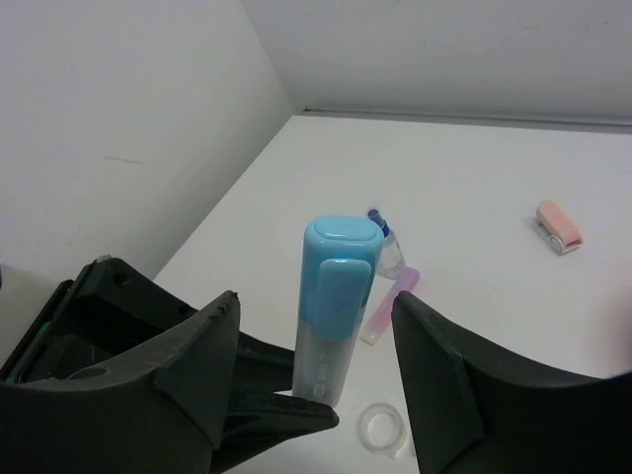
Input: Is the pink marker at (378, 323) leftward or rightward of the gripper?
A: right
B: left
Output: A
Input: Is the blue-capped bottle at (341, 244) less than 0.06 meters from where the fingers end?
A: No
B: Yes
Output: B
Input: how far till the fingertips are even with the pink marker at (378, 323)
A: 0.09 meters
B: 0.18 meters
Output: B
